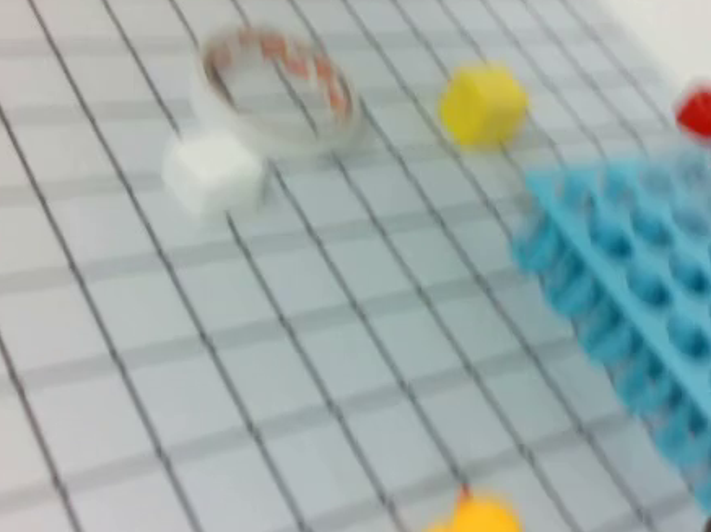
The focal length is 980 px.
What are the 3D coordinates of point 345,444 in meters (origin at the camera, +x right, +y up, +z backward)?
(-0.004, -0.077, -0.419)

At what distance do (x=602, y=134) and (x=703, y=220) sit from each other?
0.513 ft

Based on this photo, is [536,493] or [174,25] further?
[174,25]

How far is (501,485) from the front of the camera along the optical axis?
1.424 feet

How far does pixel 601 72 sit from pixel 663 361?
29.7 cm

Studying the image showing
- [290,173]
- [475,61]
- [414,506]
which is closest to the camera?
[414,506]

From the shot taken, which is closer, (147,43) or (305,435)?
(305,435)

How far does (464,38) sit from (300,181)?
0.699 feet

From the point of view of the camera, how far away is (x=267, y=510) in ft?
1.261

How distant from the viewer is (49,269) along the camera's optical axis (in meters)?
0.425

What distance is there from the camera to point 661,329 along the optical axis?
0.459 m

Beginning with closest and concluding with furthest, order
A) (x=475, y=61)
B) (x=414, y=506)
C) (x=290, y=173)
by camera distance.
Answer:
(x=414, y=506) → (x=290, y=173) → (x=475, y=61)

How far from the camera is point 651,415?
492mm

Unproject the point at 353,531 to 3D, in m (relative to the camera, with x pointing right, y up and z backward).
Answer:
(-0.001, -0.107, -0.392)

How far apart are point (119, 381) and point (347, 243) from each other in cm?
14.9

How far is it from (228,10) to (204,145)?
15.6 cm

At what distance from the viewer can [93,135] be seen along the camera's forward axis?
486 millimetres

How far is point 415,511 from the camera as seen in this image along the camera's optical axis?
40.8 cm

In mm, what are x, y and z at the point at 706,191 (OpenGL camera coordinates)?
(180, 38, -508)

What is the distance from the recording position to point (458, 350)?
480mm

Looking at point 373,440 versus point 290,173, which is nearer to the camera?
point 373,440

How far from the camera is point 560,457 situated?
18.00 inches

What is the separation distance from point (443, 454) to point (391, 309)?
82mm
